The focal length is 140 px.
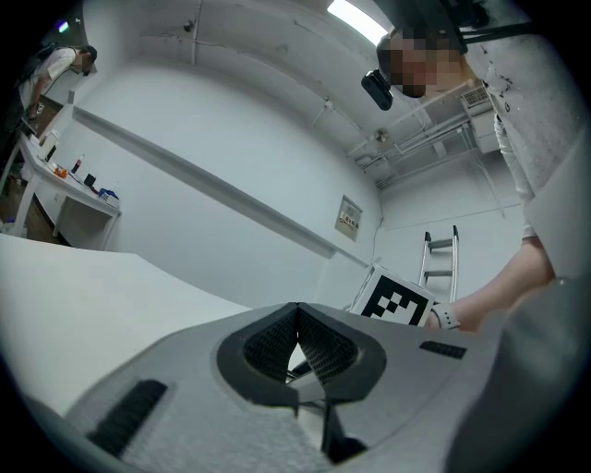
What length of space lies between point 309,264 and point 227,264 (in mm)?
978

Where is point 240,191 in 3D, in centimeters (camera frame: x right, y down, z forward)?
(-56.5, -44.6, 132.9)

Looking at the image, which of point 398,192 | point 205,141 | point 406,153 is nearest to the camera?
point 205,141

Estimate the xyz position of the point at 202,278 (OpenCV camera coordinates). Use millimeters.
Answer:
(-915, 424, 1186)

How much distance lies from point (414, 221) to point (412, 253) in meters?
0.539

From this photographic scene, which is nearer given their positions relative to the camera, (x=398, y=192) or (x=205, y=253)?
(x=205, y=253)

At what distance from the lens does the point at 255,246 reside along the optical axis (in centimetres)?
147.1

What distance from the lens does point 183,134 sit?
1.059 metres

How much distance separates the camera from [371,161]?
212.1 cm

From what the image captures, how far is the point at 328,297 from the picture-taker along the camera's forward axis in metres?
1.747

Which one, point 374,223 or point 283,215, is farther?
point 374,223

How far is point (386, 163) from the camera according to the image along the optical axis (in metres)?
2.030

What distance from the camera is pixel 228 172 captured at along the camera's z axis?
1.268 m

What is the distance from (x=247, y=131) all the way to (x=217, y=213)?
105.5cm

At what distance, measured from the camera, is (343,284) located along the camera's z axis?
185.8 centimetres

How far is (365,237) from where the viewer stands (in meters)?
2.111

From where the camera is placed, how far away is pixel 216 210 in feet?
4.343

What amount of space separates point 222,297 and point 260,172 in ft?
4.540

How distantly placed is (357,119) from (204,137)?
7.166 ft

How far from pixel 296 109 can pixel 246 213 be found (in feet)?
6.296

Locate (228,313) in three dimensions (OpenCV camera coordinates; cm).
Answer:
(-19.1, 22.2, 34.2)

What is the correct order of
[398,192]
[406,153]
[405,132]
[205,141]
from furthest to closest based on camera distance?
[398,192], [406,153], [405,132], [205,141]

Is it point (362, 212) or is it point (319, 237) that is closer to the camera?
point (319, 237)
